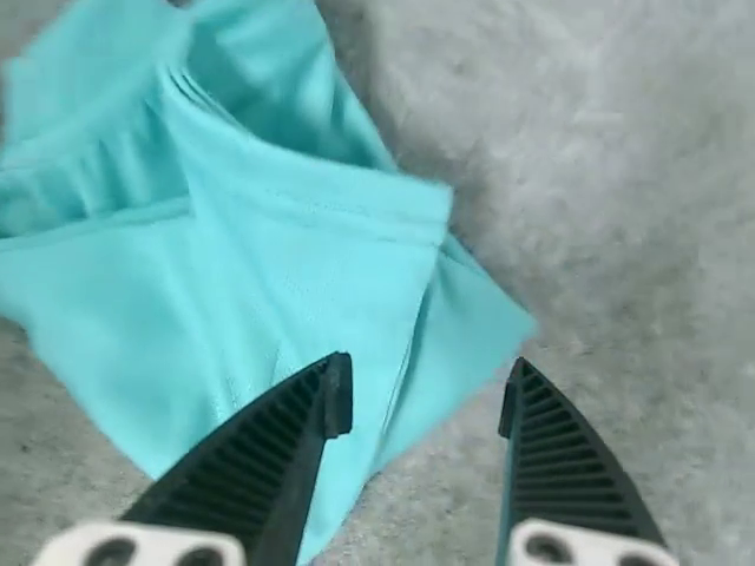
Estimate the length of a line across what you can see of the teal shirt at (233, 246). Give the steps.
True span: about 19.0 cm
Edge pixels: (44, 30), (408, 446)
Span in pixels = sqrt((408 - 44)^2 + (446 - 30)^2) = 553 px
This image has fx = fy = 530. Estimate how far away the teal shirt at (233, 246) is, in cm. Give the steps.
Depth = focal length * true span / span in pixels = 530 * 19.0 / 553 = 18.2 cm
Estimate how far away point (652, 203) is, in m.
0.20
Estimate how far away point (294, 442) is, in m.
0.10
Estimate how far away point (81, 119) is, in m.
0.17
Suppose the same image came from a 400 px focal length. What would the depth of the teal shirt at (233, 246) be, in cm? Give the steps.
Depth = focal length * true span / span in pixels = 400 * 19.0 / 553 = 13.7 cm
